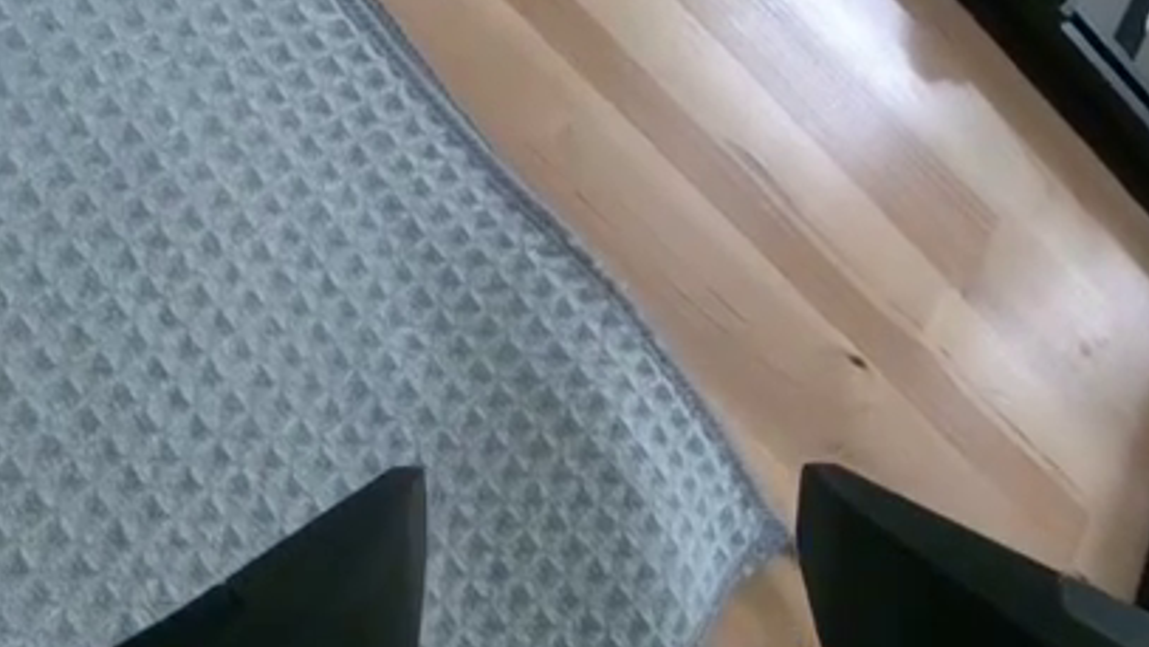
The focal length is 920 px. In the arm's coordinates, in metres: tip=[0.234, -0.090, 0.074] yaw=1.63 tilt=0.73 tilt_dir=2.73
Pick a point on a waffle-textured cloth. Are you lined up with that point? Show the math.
Waffle-textured cloth: at (97, 264)
Going straight down, the gripper lands at: (417, 546)
Gap right in the picture ≈ -0.068 m
Gap up in the picture ≈ 0.052 m
Picture right, in the arm's axes = (cos(yaw), sin(yaw)) = (cos(1.63), sin(1.63)) = (-0.059, 0.998)
Picture up, in the arm's axes = (-sin(yaw), cos(yaw)) = (-0.998, -0.059)
Move = gap right · picture right + gap up · picture up = -0.068 · (-0.059, 0.998) + 0.052 · (-0.998, -0.059) = (-0.048, -0.071) m
Goal = tip + move = (0.234, -0.090) + (-0.048, -0.071) = (0.186, -0.161) m
Length of the move = √((-0.048)² + (-0.071)²) = 0.086 m
Lined up (within 0.02 m)? 0.086 ≥ 0.02, so no
